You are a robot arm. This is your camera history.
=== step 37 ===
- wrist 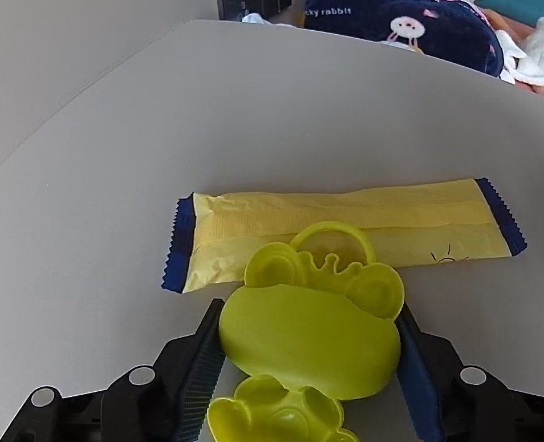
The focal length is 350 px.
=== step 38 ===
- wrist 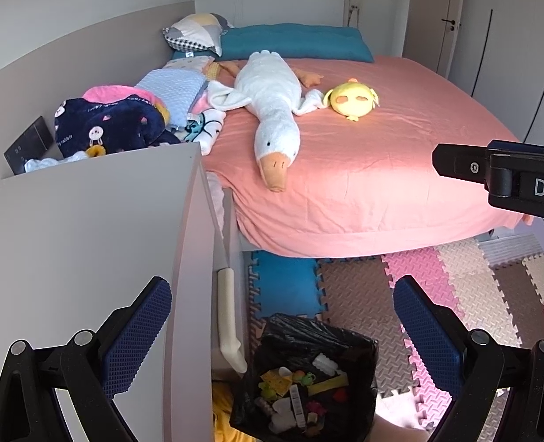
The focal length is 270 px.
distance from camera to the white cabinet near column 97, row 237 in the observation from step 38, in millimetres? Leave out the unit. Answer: 261
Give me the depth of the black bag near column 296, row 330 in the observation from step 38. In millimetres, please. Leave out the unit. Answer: 739
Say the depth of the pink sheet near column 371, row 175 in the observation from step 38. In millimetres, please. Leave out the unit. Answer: 813
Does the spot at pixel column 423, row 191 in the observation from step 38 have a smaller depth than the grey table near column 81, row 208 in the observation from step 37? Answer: no
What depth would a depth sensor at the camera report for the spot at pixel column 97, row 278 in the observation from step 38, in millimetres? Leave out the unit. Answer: 227
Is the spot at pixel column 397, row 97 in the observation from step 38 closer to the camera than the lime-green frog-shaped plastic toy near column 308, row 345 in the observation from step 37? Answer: no
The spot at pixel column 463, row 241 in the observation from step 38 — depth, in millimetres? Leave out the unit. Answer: 1125
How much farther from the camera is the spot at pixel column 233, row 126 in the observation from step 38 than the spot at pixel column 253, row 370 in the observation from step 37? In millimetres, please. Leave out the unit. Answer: 851
